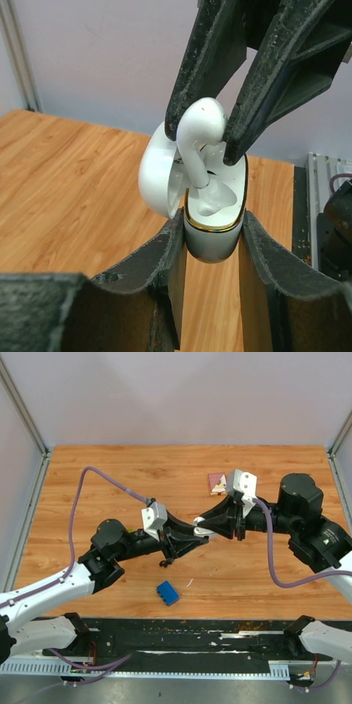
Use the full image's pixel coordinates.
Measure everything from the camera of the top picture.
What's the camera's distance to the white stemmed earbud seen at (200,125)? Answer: 0.092 m
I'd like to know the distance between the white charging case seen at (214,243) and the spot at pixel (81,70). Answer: 0.773 m
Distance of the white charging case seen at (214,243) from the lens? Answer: 0.115 m
